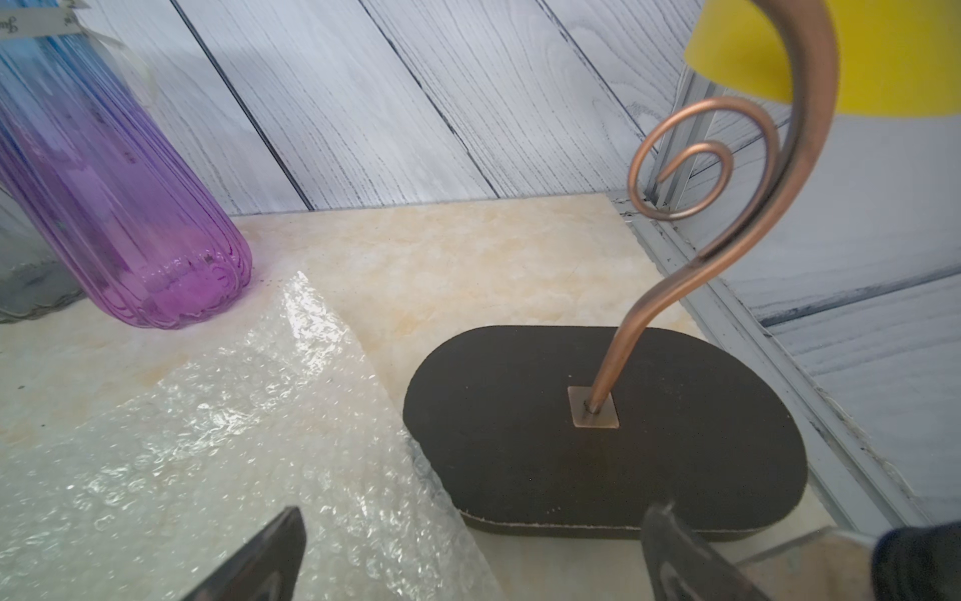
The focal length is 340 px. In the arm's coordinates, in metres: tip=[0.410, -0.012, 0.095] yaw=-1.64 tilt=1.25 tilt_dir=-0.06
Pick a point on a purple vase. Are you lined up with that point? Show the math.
Purple vase: pixel (104, 207)
Spot straight below the gripper: (478, 568)
Offset right in the image ≈ -0.238 m
Offset up in the image ≈ 0.160 m
Image right, in the arm's axes = (cos(yaw), sin(yaw)) = (cos(-1.64), sin(-1.64)) = (-0.069, -0.998)
Image up, in the arm's axes = (-sin(yaw), cos(yaw)) = (0.998, -0.069)
Move = offset right × image right + offset up × image up = -0.238 × (-0.069, -0.998) + 0.160 × (0.998, -0.069) = (0.176, 0.226) m
New position = tip + move = (0.410, -0.012) + (0.176, 0.226) = (0.586, 0.214) m
Distance to move = √(0.176² + 0.226²) = 0.286 m
Lined up (within 0.02 m)? 0.286 ≥ 0.02, so no
